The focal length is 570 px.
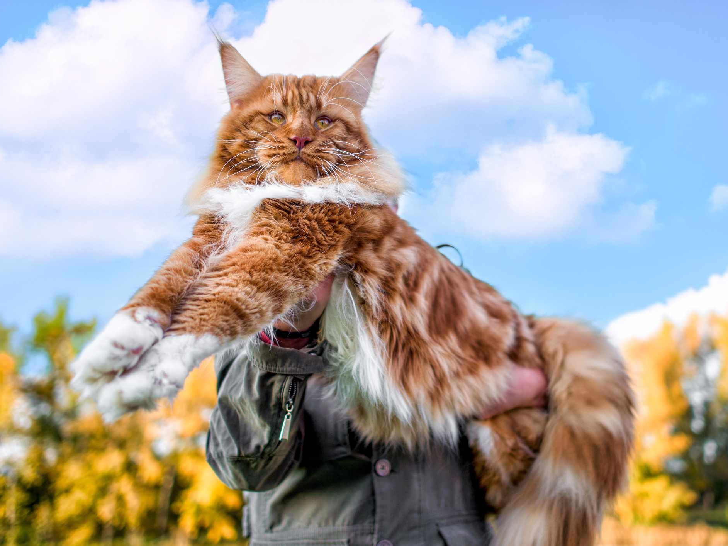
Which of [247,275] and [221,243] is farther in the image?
[221,243]

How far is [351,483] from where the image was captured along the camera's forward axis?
1.71 meters

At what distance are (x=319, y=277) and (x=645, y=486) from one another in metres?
8.54

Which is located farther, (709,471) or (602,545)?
(709,471)

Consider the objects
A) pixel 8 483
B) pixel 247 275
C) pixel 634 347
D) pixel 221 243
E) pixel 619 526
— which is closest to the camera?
pixel 247 275

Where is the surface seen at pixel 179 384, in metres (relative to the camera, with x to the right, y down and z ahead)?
(-0.42, 0.26, 1.32)

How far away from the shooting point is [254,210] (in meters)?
1.79

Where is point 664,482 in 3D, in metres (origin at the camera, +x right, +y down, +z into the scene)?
(4.43, 3.09, 8.46)

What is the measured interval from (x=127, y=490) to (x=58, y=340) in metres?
2.07

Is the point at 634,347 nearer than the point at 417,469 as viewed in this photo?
No

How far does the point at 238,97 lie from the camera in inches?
84.0

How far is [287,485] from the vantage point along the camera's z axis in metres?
1.76

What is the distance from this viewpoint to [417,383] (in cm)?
184

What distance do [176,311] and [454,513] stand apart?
1.03 m

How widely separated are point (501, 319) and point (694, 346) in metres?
9.48

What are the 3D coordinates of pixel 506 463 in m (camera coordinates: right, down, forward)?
(0.46, 0.62, 1.88)

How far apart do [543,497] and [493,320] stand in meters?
0.61

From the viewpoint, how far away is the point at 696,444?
10164 mm

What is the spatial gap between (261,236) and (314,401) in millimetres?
574

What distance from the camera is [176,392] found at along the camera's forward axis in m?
1.30

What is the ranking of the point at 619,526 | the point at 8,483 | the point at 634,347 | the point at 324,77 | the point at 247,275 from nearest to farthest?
the point at 247,275 → the point at 324,77 → the point at 8,483 → the point at 619,526 → the point at 634,347

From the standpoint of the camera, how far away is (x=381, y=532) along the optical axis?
161 cm

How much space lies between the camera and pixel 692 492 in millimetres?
9276
